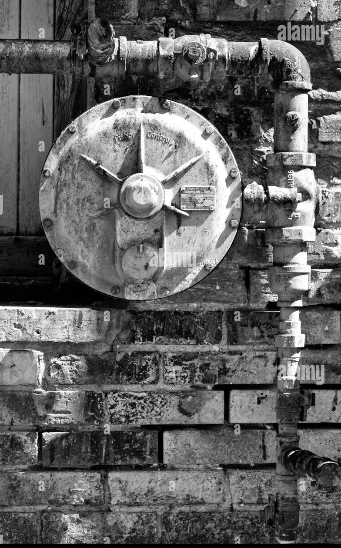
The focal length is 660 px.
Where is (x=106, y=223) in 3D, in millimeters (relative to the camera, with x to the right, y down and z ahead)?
(-198, -157, 2061)

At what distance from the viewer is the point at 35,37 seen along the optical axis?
2.52m

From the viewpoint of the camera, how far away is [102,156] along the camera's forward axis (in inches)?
80.2

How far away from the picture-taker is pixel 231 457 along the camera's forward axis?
221 cm

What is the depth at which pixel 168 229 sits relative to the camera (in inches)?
81.0

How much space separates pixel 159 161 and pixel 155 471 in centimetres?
102

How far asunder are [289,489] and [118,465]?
57 cm

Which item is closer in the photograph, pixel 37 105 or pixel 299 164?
pixel 299 164

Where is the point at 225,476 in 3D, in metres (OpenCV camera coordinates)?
(0.18, 0.68, 2.21)

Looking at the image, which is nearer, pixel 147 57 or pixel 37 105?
pixel 147 57

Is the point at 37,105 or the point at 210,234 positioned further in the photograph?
the point at 37,105

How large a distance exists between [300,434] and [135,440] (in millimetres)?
553

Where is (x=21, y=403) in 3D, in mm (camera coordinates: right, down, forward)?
(-493, 426, 2183)

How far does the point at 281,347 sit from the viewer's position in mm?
2079

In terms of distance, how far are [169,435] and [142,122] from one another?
3.34 ft

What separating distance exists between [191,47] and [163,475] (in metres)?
1.37

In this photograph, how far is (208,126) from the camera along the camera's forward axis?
6.83 feet

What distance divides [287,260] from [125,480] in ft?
2.96

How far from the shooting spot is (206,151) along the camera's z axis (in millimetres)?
2054

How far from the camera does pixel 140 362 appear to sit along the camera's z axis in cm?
219

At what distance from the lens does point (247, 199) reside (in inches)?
80.7
